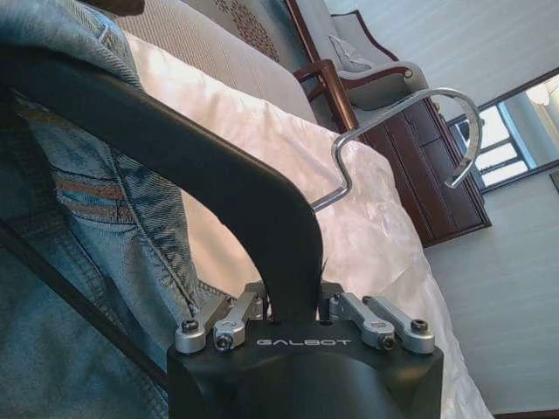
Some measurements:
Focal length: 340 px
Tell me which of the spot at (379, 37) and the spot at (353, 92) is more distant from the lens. spot at (379, 37)
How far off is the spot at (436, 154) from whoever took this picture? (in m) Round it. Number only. 2.6
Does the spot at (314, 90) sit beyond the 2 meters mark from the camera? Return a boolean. True
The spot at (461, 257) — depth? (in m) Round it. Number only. 3.0
